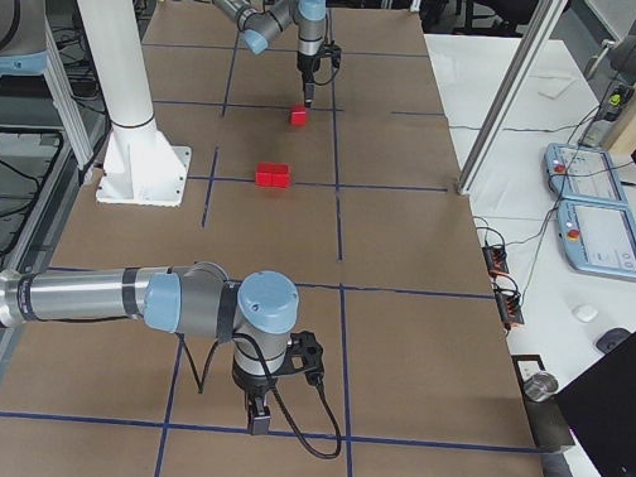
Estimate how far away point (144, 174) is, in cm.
141.2
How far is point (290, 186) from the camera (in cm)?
145.4
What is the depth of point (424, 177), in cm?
149.5
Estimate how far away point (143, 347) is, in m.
1.134
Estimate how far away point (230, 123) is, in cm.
165.0
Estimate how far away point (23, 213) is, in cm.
241.8
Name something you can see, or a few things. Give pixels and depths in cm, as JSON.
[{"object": "metal cup", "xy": [539, 386], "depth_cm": 108.6}, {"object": "aluminium profile post", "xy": [548, 19], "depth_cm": 101.6}, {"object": "black monitor", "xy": [613, 405], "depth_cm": 85.5}]
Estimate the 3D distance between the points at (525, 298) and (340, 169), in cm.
66.8
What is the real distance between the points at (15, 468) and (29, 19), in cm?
83.3
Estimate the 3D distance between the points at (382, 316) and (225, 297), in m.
0.707
